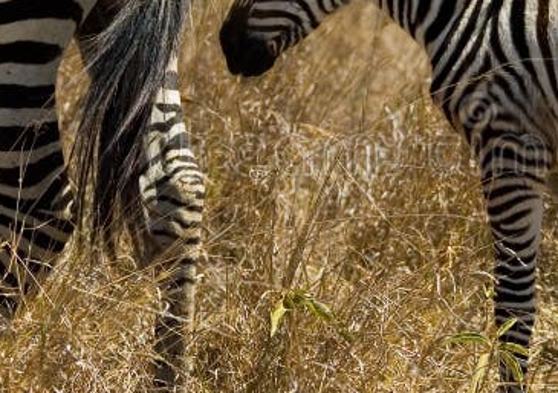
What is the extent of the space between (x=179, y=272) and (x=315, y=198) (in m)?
0.47

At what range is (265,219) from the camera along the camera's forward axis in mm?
9519

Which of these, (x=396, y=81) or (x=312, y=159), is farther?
(x=396, y=81)

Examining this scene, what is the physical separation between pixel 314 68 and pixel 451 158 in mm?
1718

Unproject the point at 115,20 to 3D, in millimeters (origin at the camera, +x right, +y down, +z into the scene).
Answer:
(-449, -482, 8145)

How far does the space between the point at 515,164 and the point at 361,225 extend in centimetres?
162

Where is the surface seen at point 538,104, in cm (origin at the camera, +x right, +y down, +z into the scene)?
(76, -27, 863)

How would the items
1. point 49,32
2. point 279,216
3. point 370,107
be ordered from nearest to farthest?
point 49,32 < point 279,216 < point 370,107

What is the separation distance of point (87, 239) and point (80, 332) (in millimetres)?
933

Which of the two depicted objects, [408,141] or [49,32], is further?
[408,141]

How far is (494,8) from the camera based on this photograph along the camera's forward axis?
8.94m

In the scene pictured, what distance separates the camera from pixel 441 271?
9354 mm

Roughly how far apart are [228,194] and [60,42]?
2468 millimetres

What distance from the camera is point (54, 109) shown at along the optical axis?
813cm

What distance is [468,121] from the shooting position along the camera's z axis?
8.68m

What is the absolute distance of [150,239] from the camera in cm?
906

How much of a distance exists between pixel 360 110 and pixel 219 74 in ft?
2.03

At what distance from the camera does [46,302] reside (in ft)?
25.2

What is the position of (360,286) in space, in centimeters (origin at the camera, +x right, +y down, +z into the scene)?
(23, 26, 846)

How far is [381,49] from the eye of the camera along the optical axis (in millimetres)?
13863

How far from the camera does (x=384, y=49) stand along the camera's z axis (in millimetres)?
14011

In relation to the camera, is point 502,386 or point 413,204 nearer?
point 502,386

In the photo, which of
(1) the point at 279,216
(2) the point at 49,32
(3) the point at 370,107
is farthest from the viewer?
(3) the point at 370,107
